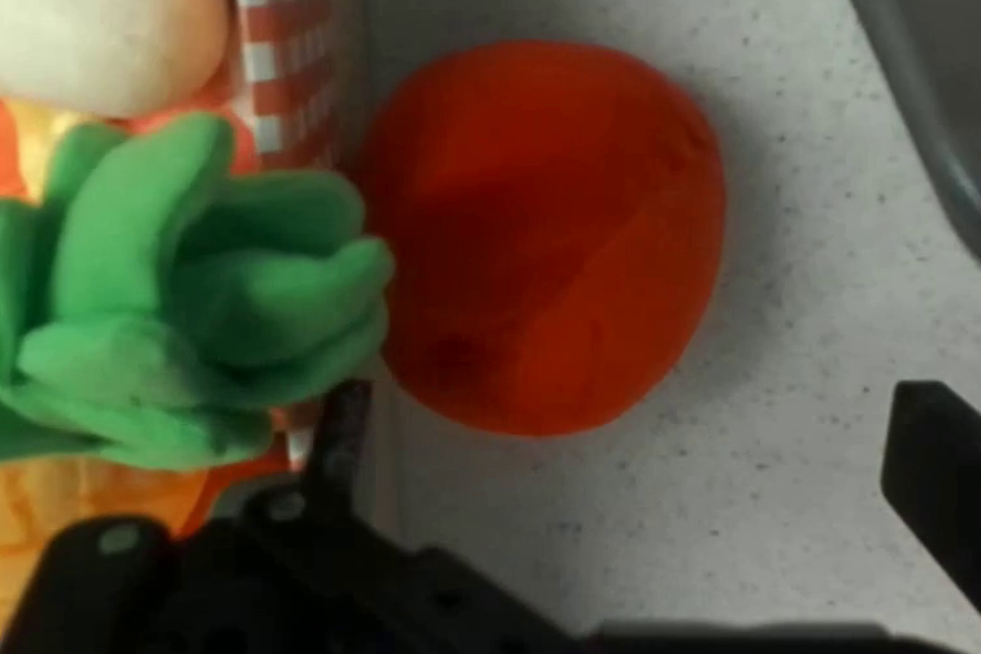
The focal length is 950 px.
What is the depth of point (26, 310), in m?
0.12
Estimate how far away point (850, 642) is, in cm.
9.5
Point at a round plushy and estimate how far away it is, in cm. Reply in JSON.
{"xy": [538, 163], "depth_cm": 16.2}
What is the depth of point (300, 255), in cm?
12.1
